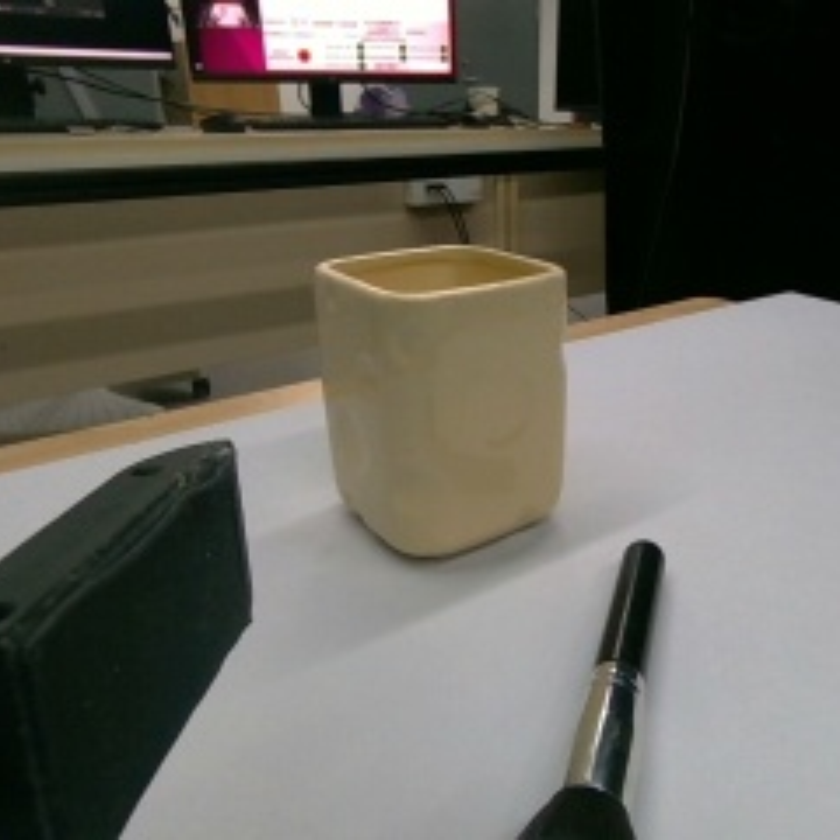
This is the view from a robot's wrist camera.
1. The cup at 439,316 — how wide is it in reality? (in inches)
3.8
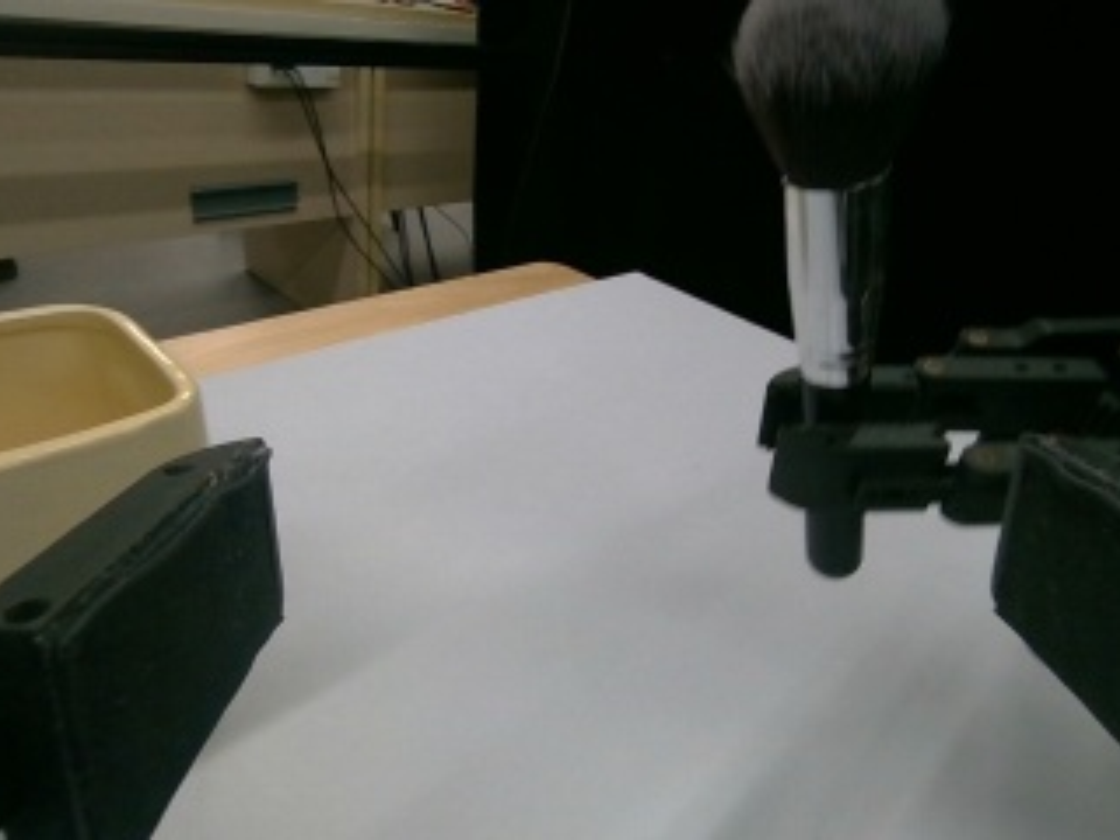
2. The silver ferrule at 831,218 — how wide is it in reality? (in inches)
0.7
